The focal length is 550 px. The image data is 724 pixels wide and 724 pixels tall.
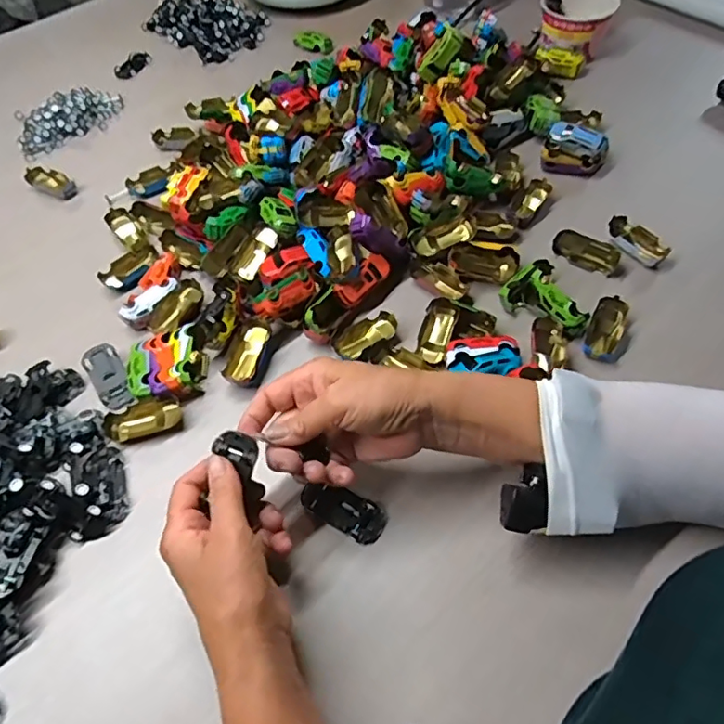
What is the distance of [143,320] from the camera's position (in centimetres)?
53.4

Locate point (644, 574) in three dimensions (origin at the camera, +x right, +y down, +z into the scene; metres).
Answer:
(0.198, 0.149, 0.388)

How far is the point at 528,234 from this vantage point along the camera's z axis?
587 millimetres

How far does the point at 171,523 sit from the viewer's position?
0.354m

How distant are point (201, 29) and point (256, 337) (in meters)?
0.613

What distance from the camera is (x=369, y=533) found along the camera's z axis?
41.7cm

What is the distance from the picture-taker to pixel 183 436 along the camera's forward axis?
482 mm

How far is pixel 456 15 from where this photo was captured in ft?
2.826

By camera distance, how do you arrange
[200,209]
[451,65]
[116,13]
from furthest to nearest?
[116,13]
[451,65]
[200,209]

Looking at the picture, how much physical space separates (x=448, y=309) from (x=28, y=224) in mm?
503

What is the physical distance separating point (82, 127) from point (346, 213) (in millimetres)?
424

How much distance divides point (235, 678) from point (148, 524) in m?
0.176

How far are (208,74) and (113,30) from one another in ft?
0.705

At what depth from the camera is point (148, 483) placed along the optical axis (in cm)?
45.8

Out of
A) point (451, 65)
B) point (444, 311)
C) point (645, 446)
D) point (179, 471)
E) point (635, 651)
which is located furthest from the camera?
point (451, 65)

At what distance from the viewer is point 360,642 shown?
38.3 centimetres

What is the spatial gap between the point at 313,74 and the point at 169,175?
215mm

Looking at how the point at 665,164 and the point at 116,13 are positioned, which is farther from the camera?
the point at 116,13

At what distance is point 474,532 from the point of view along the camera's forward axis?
0.415 m

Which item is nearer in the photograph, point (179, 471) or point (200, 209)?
point (179, 471)

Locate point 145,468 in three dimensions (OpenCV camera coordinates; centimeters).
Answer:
(-18.2, 8.9, 46.5)

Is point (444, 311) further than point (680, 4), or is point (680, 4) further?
point (680, 4)

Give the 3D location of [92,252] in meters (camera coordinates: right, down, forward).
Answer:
(-0.301, -0.122, 0.617)
